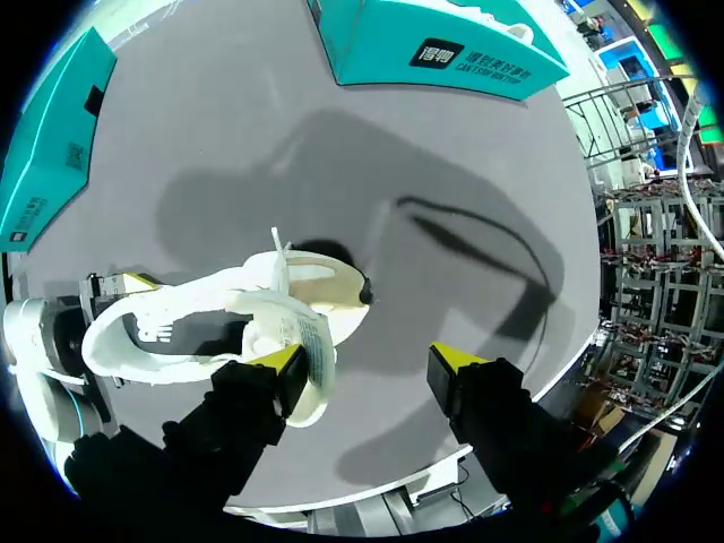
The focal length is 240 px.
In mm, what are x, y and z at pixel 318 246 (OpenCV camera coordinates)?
(-50, -15, 244)

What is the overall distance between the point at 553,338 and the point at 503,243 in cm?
27.4

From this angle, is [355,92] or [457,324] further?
[457,324]

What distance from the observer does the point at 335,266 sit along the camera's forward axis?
7.73 inches

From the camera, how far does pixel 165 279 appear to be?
20.0 centimetres

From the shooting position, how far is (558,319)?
1.208ft

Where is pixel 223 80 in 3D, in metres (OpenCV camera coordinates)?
(-0.183, -0.229, 0.199)

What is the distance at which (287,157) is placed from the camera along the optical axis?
230 millimetres

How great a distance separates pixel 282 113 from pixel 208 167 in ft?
0.337

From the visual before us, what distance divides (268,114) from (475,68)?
274mm

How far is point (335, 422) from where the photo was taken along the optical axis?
25.7 cm

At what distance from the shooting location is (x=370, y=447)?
0.893ft

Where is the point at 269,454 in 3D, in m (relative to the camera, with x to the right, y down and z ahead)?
(-0.137, 0.272, 0.234)

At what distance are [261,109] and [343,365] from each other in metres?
0.313

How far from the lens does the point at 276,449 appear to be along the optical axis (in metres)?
0.237

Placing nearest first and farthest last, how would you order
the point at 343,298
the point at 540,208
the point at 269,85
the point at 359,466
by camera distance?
the point at 343,298, the point at 269,85, the point at 359,466, the point at 540,208

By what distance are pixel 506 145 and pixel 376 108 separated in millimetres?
220

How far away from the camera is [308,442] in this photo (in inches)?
9.77

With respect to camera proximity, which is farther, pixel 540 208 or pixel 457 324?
pixel 540 208

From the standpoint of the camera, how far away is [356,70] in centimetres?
21.1

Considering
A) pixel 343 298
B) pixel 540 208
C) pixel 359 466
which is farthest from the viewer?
pixel 540 208

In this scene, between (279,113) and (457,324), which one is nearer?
(279,113)

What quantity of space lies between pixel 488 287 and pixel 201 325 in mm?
365
